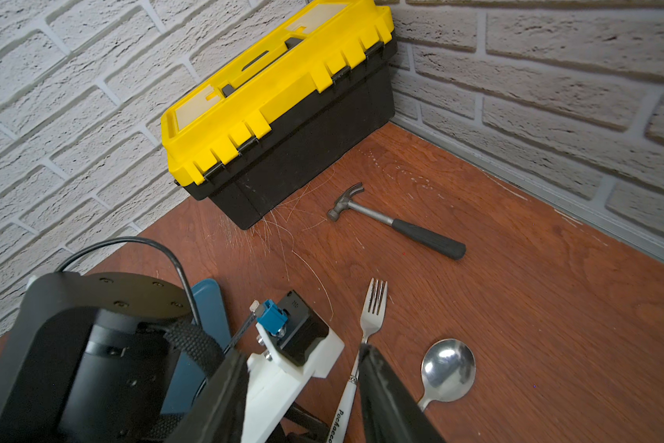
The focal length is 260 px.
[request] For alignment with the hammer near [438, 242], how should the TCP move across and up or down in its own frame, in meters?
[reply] Shift 0.143 meters to the right and 0.065 meters down.
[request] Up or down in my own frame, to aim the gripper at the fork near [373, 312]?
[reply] In gripper coordinates, pointing straight at the fork near [373, 312] requires the gripper to move down.
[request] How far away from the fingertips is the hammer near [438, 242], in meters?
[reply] 0.239 meters from the fingertips.
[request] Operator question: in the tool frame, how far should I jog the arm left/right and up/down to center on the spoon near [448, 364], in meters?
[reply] The in-plane displacement from the gripper axis to the spoon near [448, 364] amounts to 0.124 meters to the right and 0.124 meters down.
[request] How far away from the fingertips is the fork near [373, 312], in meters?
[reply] 0.205 meters from the fingertips.
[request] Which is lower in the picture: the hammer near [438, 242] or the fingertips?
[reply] The fingertips are lower in the picture.
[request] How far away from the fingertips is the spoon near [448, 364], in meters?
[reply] 0.197 meters from the fingertips.
